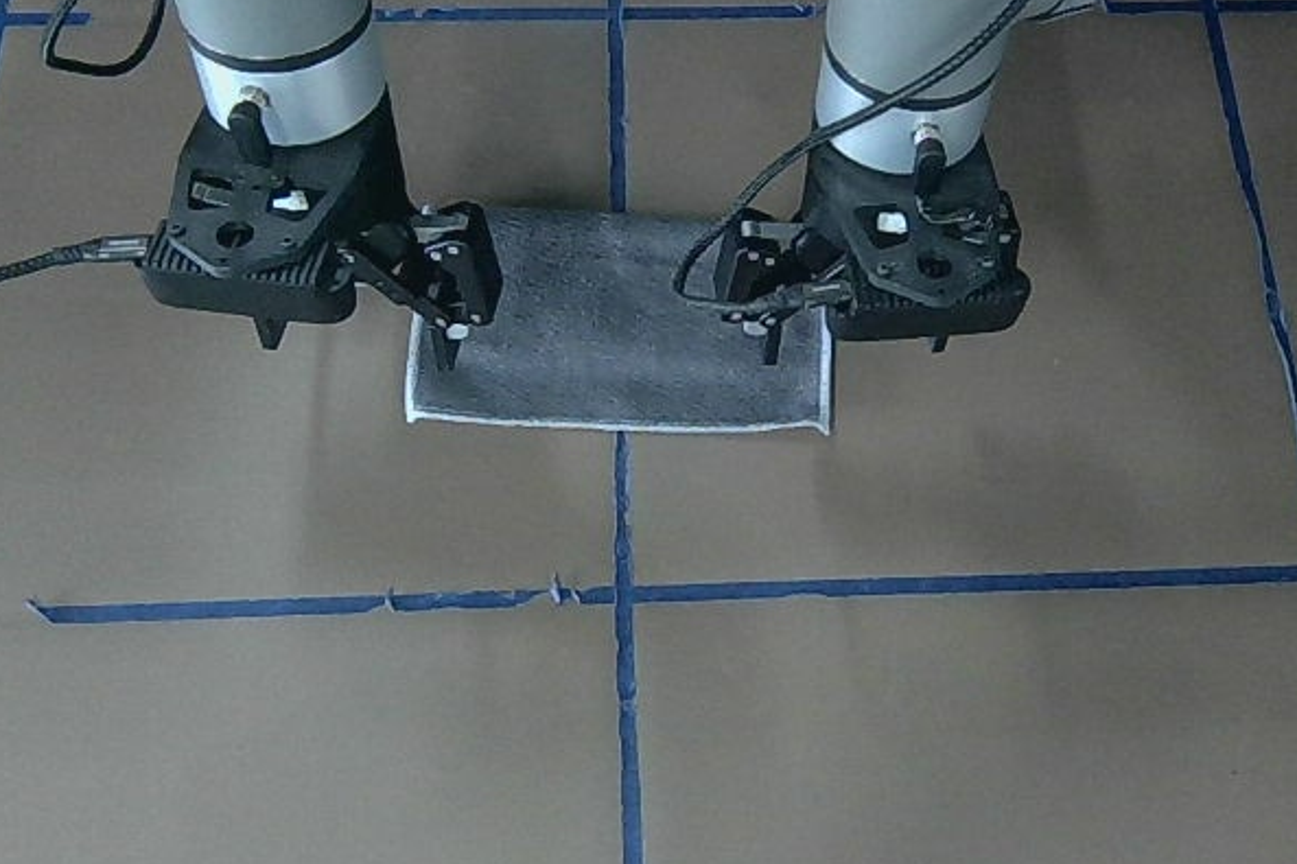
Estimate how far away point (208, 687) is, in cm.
80.8
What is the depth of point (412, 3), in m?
0.999
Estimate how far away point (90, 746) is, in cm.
78.8
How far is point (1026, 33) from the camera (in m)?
1.005
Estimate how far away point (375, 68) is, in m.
0.623
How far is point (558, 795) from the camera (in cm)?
78.8
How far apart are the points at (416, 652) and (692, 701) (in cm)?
15.1
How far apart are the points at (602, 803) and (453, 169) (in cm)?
40.1
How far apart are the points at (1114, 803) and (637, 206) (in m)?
0.443
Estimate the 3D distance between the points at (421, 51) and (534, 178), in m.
0.122
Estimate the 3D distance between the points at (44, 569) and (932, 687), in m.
0.488
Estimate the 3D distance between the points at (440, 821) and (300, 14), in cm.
41.9
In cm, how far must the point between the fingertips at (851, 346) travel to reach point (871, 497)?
9.6
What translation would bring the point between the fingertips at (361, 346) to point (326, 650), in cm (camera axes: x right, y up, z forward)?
-2.7, -16.2, 3.4
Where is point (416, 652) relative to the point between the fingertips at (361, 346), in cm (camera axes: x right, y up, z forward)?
2.1, -16.4, 3.6
